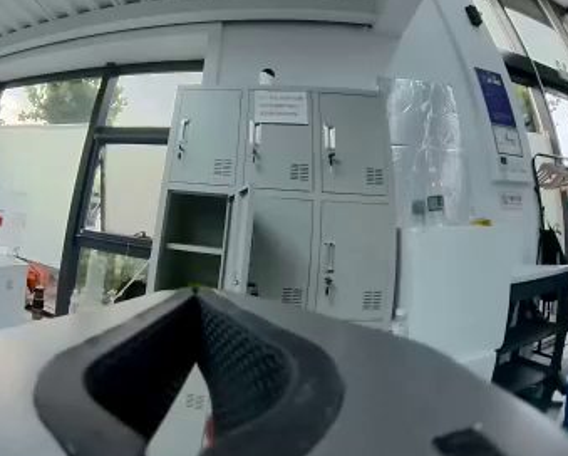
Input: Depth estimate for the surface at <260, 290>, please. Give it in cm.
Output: Approx. 90.9 cm.
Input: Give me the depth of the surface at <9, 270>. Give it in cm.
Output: Approx. 96.2 cm.
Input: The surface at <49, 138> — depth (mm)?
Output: Approx. 1462 mm.
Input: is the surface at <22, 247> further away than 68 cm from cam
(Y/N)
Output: Y.
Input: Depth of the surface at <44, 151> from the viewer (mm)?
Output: Approx. 1456 mm.
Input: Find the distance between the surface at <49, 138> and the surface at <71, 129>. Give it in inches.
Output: Approx. 10.1 in.
